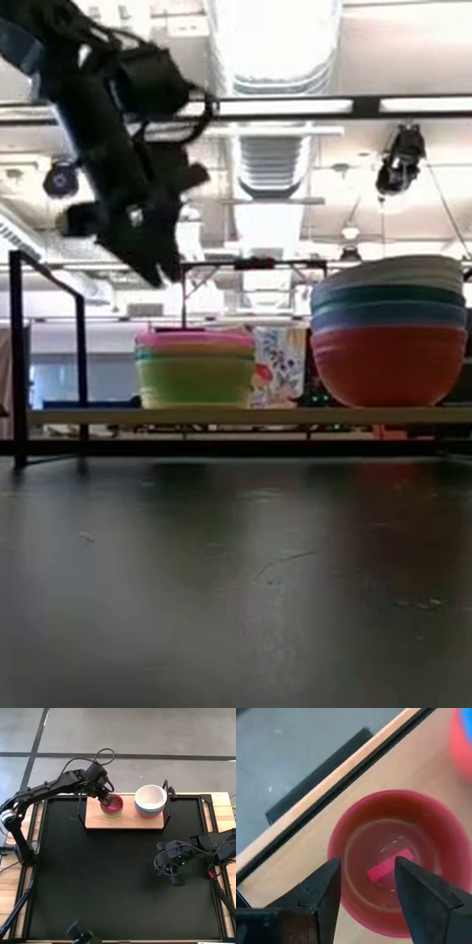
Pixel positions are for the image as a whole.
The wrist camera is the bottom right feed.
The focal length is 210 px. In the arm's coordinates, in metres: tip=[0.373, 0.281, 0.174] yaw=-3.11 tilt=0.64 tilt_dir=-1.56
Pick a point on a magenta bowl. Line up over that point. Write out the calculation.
Magenta bowl: at (455, 849)
Spot straight below the gripper: (358, 877)
Offset right in the picture ≈ 0.082 m
Offset up in the picture ≈ 0.021 m
Picture right, in the arm's axes = (cos(yaw), sin(yaw)) = (cos(-3.11), sin(-3.11)) = (-1.000, -0.032)
Picture up, in the arm's axes = (-sin(yaw), cos(yaw)) = (0.032, -1.000)
Move = offset right × picture right + offset up × picture up = 0.082 × (-1.000, -0.032) + 0.021 × (0.032, -1.000) = (-0.081, -0.024) m
Target = tip + move = (0.373, 0.281) + (-0.081, -0.024) = (0.292, 0.257) m
Distance to move = √((-0.081)² + (-0.024)²) = 0.084 m
Lined up before the move (within 0.02 m)? 0.084 ≥ 0.02, so no
